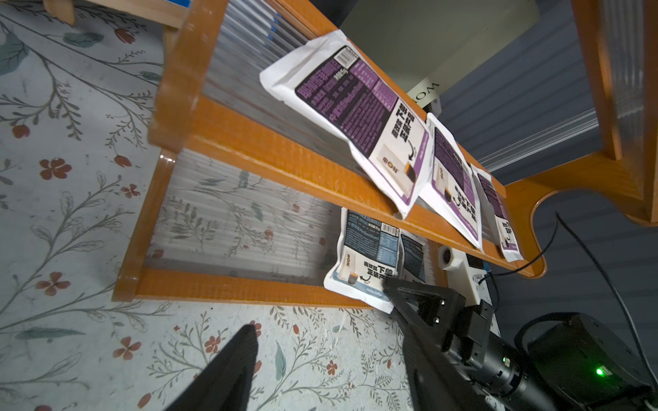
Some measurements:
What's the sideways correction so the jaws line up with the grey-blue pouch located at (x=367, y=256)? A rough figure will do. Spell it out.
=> right: fifty millimetres
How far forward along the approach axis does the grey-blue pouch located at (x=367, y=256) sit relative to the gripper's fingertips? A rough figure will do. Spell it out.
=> one hundred seventy-five millimetres
